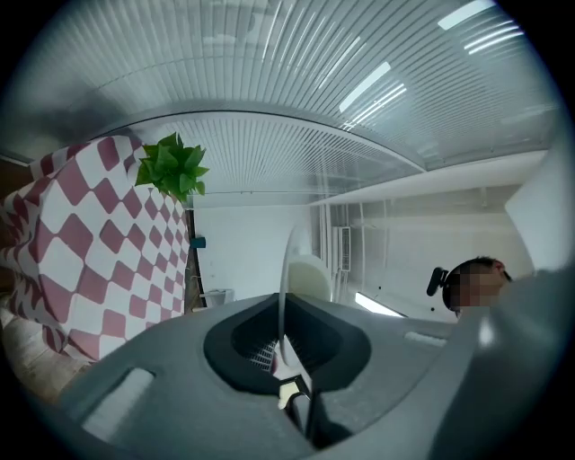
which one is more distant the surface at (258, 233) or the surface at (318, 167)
the surface at (258, 233)
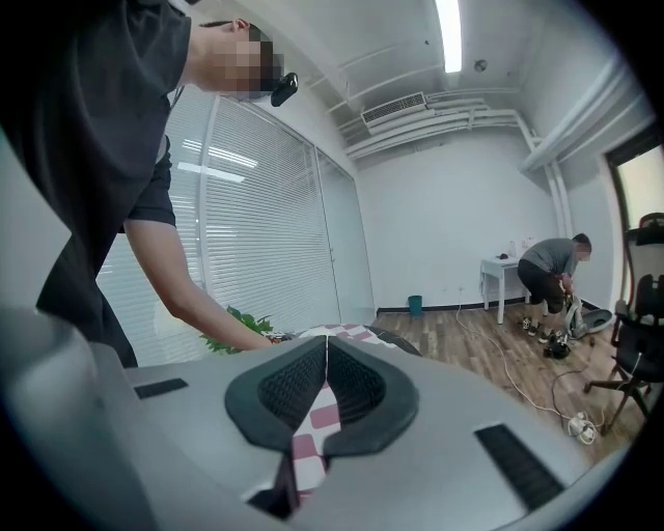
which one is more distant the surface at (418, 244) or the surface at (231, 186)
the surface at (418, 244)
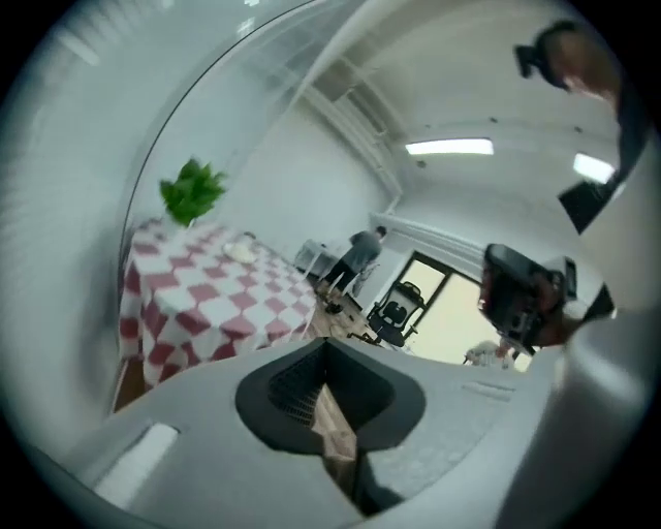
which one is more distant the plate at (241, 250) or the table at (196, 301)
the plate
